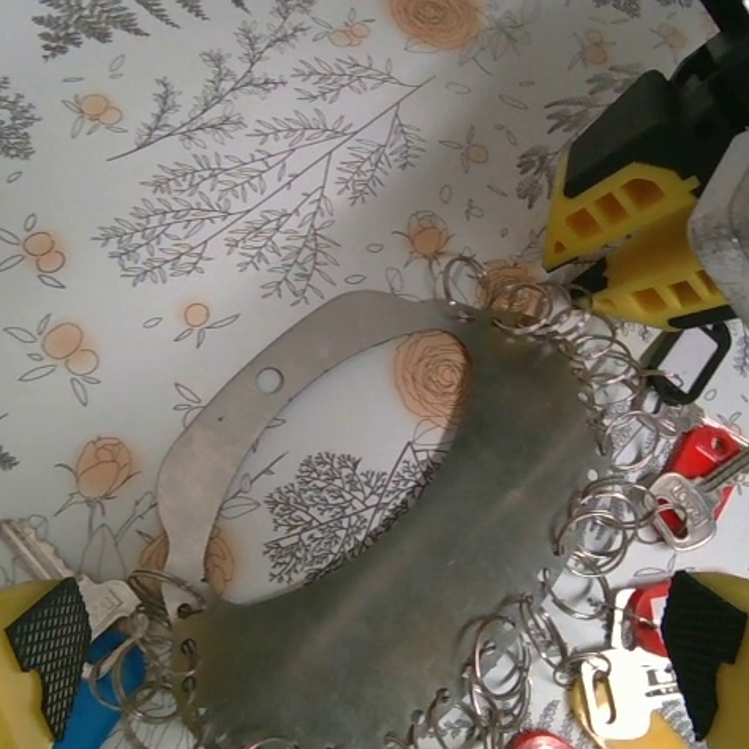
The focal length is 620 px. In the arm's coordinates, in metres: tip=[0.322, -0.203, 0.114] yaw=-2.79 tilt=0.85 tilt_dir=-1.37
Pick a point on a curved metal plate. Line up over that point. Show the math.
Curved metal plate: at (323, 664)
Where the gripper would land: (320, 616)
Gap right in the picture ≈ 0.002 m
Gap up in the picture ≈ -0.013 m
Picture right, in the arm's axes = (cos(yaw), sin(yaw)) = (cos(-2.79), sin(-2.79)) = (-0.939, -0.344)
Picture up, in the arm's axes = (-sin(yaw), cos(yaw)) = (0.344, -0.939)
Move = gap right * picture right + gap up * picture up = 0.002 * (-0.939, -0.344) + (-0.013) * (0.344, -0.939) = (-0.006, 0.012) m
New position = tip + move = (0.322, -0.203) + (-0.006, 0.012) = (0.316, -0.191) m
Distance to move = sqrt((-0.006)^2 + 0.012^2) = 0.013 m
Already lined up (within 0.02 m)? 0.013 < 0.02, so yes
